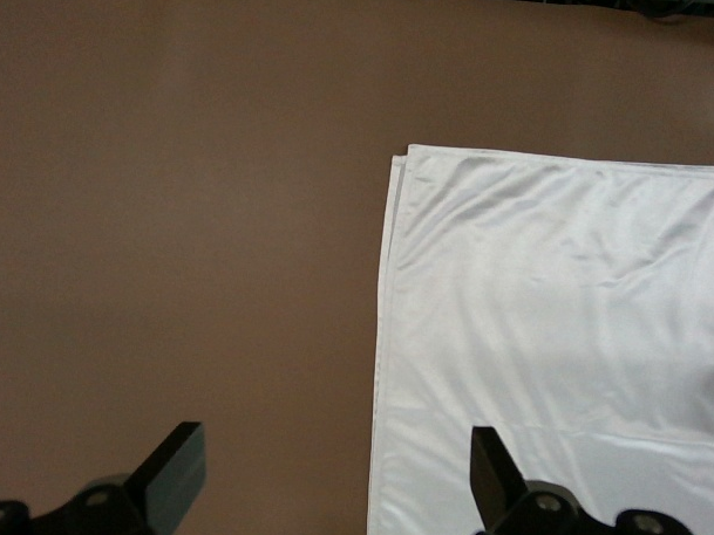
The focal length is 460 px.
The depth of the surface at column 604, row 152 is 55.5 cm.
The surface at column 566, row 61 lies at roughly 55.6 cm from the camera.
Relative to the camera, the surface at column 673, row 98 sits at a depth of 54.8 cm.
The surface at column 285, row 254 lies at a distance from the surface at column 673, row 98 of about 51.8 cm.
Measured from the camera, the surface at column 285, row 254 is 58.7 cm away.
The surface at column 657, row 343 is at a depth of 55.9 cm.
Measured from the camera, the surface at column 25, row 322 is 61.1 cm away.
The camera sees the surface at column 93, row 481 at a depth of 61.2 cm.
